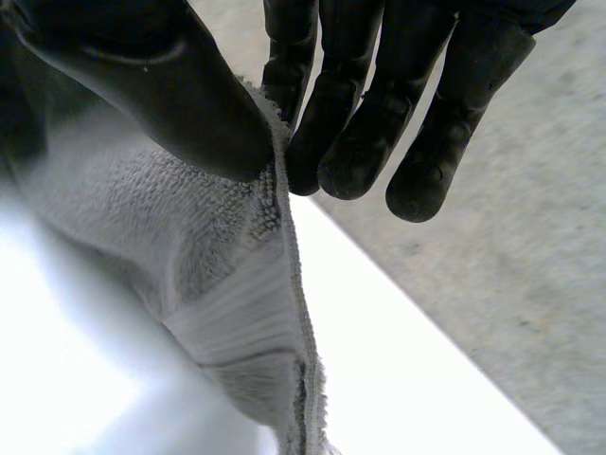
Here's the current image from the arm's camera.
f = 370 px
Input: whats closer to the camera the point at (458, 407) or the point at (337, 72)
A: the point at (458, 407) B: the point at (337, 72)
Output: B
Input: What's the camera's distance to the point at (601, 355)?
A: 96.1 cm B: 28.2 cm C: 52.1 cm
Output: C
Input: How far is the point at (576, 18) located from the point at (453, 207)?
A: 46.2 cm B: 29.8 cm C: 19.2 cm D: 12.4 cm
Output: B
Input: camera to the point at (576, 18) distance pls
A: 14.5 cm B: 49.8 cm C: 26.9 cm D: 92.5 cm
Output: B
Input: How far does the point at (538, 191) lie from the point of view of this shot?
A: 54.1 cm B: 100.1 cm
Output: A
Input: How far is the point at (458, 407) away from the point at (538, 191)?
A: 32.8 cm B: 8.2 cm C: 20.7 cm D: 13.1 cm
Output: A
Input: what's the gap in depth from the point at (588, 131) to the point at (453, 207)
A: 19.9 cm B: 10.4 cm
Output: B
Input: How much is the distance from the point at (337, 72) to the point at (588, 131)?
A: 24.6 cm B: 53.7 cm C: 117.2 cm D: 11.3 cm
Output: B
